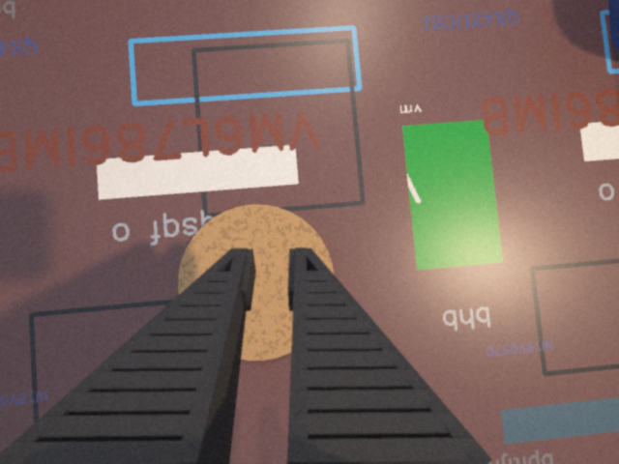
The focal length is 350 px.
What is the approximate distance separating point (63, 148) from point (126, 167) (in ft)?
0.121

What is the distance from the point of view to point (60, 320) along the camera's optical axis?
0.195 meters

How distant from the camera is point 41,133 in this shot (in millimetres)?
200

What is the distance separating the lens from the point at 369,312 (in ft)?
0.661

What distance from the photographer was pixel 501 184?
209 millimetres

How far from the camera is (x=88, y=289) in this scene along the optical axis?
0.644ft

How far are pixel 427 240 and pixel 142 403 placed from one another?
17.5cm

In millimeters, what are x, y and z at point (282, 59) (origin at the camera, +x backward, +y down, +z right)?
(-208, -102, -16)

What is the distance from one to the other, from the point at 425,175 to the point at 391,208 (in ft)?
0.092

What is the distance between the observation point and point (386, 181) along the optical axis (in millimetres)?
206

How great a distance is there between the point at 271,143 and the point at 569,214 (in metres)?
0.181

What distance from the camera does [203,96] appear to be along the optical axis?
0.205m

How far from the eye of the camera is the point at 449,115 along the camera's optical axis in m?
0.210

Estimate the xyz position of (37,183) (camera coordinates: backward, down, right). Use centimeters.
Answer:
(-19.8, -2.7, -15.3)

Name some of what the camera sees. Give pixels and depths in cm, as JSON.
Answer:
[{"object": "coaster", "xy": [271, 265], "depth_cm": 19.7}]
